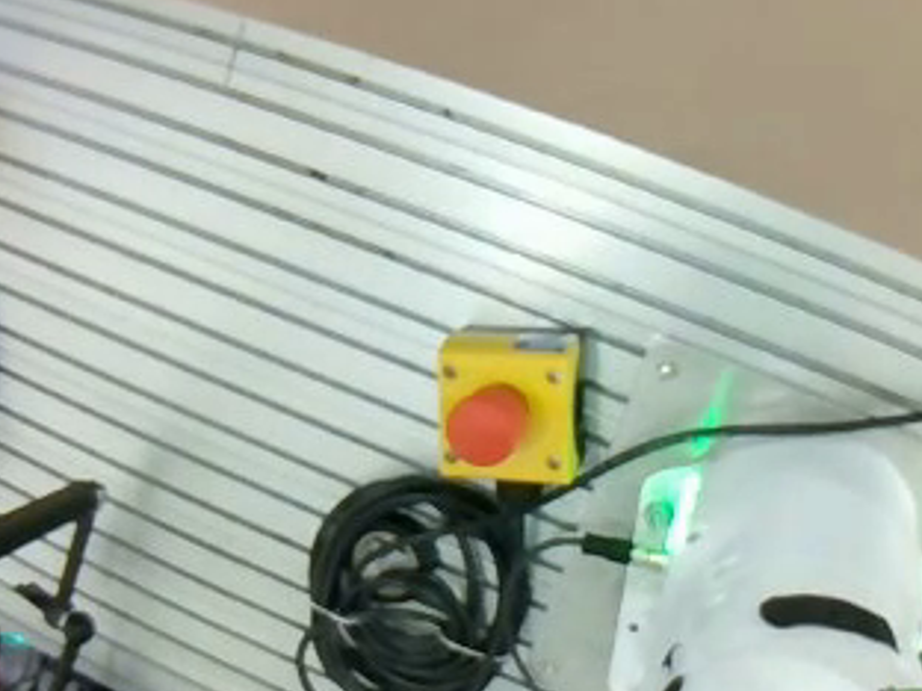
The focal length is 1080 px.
gripper opening for the red stop button located at (486, 426):
4.0 centimeters
sensor-to-red stop button located at (486, 426) distance:
53.5 centimeters
